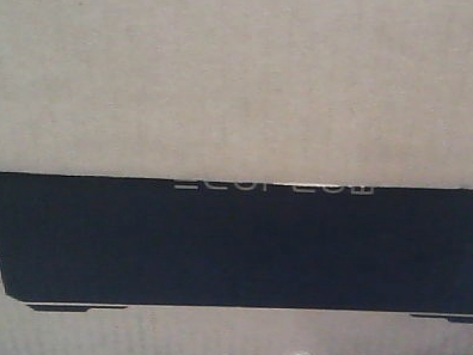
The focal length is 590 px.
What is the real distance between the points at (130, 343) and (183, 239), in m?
0.07
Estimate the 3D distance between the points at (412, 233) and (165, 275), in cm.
11.3
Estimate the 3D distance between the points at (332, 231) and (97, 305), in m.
0.12
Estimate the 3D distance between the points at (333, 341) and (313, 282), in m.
0.04
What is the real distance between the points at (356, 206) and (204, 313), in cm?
9.1
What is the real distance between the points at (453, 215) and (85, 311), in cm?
17.6
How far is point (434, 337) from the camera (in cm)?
29.0
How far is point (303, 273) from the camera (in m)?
0.27
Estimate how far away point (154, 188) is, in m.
0.24
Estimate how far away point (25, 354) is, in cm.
29.2
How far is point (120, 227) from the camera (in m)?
0.26
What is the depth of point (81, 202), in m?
0.25
